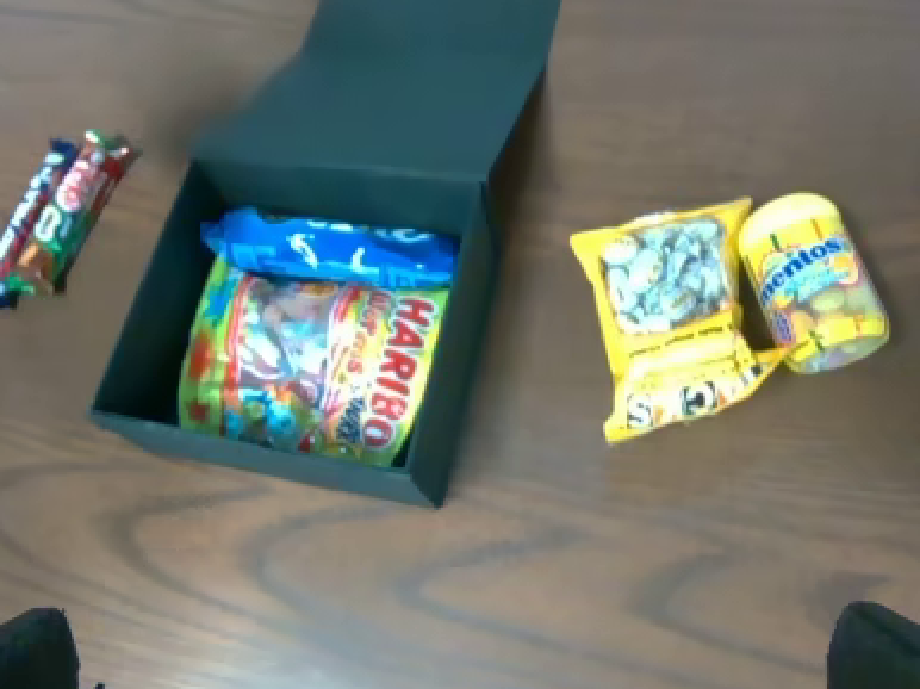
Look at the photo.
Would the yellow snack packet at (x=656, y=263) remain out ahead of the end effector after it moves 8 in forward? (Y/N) Y
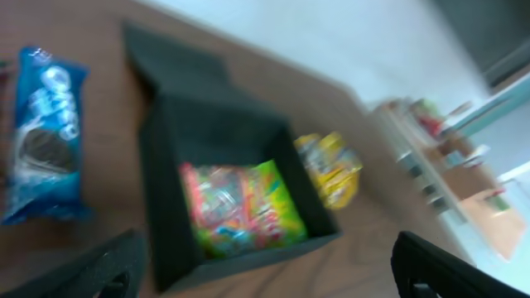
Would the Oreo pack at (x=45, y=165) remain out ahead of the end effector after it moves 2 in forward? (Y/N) Y
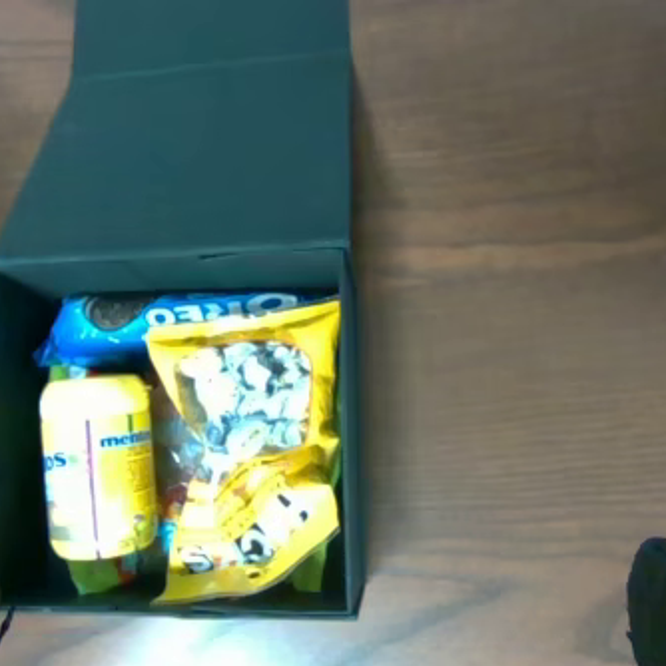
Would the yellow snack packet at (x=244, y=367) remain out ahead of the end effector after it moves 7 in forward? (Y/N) Y
